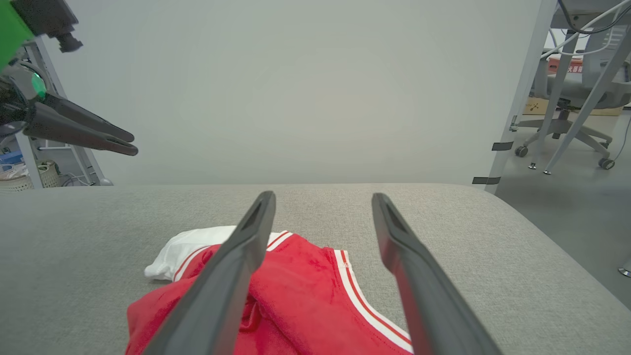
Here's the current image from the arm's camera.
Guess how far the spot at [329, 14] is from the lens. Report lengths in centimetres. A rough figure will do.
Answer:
48
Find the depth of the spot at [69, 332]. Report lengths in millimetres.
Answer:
209
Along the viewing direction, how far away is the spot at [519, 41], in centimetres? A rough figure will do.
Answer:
45
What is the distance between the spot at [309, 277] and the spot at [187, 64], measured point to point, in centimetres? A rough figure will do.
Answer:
58
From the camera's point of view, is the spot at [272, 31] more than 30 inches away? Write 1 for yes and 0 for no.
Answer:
0
